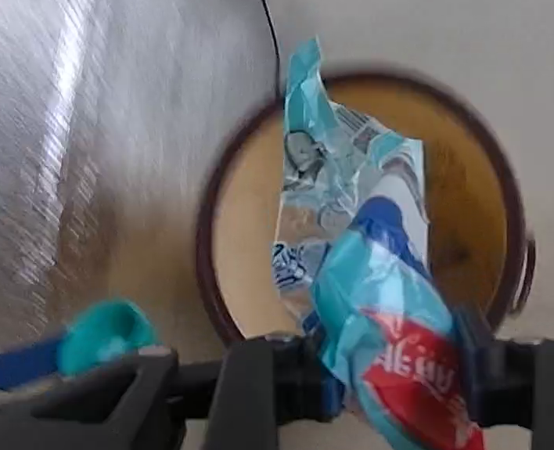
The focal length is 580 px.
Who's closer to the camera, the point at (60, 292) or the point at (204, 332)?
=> the point at (60, 292)
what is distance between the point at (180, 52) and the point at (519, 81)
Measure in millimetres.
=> 379 mm
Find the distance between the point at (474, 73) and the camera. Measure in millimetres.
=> 638 mm
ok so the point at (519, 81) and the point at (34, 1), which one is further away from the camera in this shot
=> the point at (519, 81)
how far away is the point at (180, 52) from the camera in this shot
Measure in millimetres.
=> 526 mm
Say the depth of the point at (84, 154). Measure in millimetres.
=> 410 mm
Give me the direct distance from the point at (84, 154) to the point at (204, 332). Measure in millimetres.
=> 232 mm
